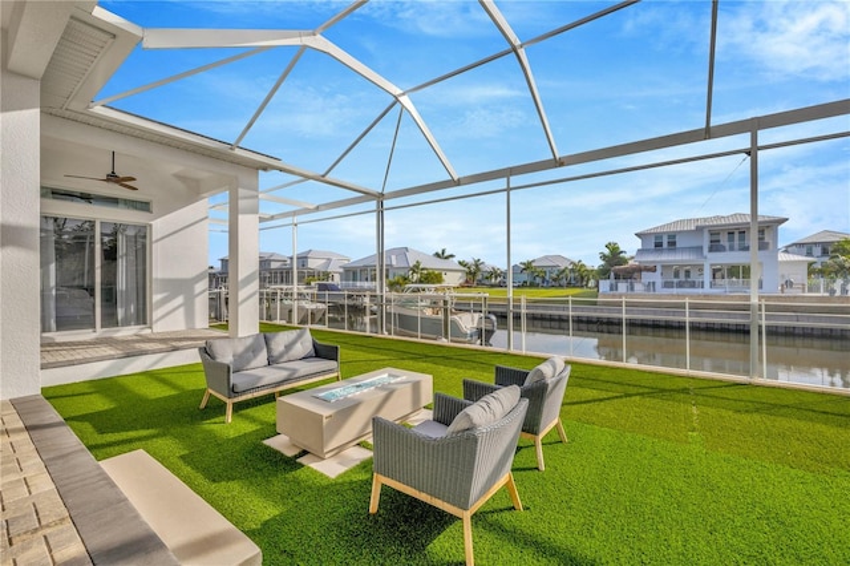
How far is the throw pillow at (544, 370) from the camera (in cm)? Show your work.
Edge pixels: (524, 385), (564, 359)
Real size ≈ 38.6 cm
Apparent size = sqrt((564 - 524)^2 + (385 - 359)^2) = 48 px
Focal length ≈ 380 px
Distance from the camera = focal length * real size / apparent size = 380 * 38.6 / 48 = 305.6 cm
